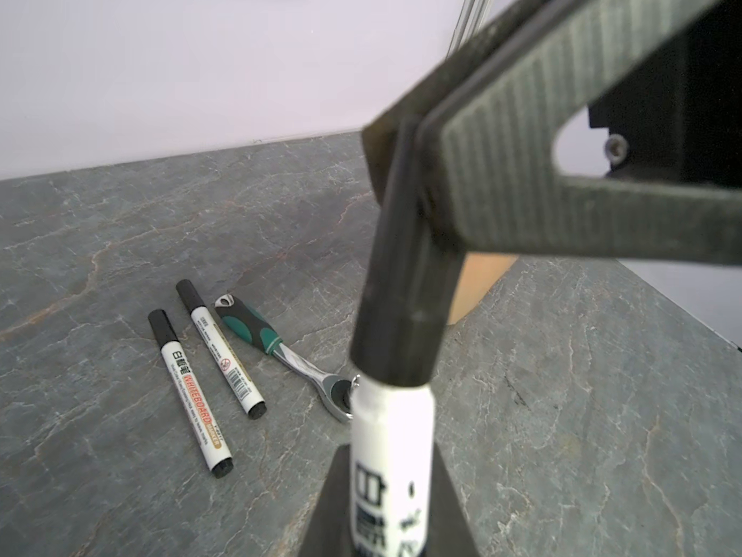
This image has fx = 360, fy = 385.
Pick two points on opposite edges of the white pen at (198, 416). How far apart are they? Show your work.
Physical size ~ 13.8 cm
Opposite edges: (151, 311), (225, 474)
Size in the image = sqrt((225 - 151)**2 + (474 - 311)**2) = 179 px
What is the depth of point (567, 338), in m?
0.41
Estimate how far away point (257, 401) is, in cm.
26.5
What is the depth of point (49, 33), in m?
0.35
